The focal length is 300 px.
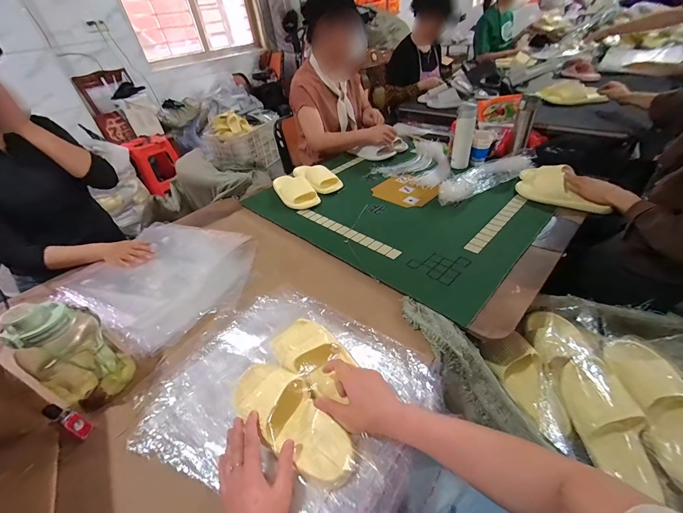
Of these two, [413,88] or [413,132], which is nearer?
[413,132]

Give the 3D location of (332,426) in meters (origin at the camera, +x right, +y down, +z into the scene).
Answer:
(-0.014, 0.258, 0.451)

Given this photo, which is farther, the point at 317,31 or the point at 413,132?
the point at 413,132

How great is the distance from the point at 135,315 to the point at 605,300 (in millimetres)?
1427

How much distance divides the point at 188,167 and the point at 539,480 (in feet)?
4.52

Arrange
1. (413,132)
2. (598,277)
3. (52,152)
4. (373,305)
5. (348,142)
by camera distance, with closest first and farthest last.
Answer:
(373,305) → (52,152) → (598,277) → (348,142) → (413,132)

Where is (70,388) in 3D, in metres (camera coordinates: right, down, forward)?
(-0.458, 0.223, 0.500)

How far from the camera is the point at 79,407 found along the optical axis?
507 mm

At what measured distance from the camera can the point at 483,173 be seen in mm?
1071

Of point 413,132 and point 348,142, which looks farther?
point 413,132

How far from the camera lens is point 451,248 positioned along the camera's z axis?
0.78 m

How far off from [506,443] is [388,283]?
39.1cm

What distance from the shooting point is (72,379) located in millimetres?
506

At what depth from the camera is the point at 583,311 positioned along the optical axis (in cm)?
66.9

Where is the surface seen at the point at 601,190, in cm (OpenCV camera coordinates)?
(71.3, -18.1, 81.1)

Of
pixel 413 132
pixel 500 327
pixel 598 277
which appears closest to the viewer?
pixel 500 327

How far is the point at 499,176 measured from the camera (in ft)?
3.51

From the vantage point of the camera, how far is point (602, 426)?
20.44 inches

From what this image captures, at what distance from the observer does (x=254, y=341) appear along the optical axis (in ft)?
1.96

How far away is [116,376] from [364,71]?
2412 millimetres

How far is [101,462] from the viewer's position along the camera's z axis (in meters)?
0.45

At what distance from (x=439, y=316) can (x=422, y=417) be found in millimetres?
242

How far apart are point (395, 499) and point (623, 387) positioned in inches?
18.70
